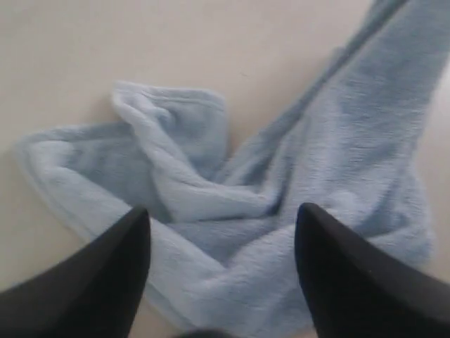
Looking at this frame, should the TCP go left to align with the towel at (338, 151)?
no
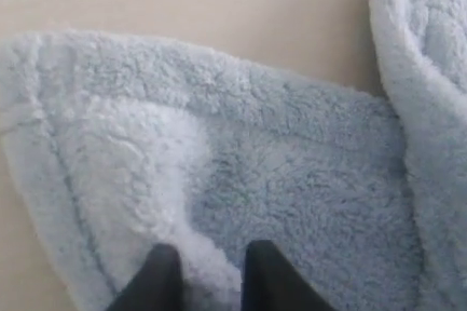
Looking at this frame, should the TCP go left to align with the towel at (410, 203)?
no
